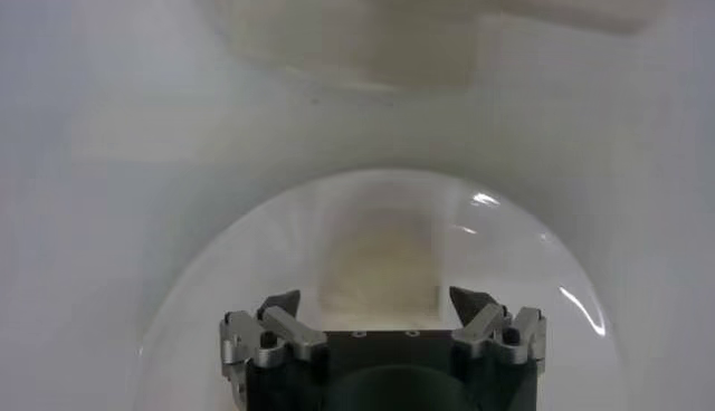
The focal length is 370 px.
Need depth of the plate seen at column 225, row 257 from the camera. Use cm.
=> 22.0 centimeters
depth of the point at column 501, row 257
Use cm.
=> 24.5 centimeters
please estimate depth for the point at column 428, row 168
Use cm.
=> 25.3 centimeters
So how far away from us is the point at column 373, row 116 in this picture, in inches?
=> 9.8 inches
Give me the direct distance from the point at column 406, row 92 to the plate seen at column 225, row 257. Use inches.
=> 6.3 inches
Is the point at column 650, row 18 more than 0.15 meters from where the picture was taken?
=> yes
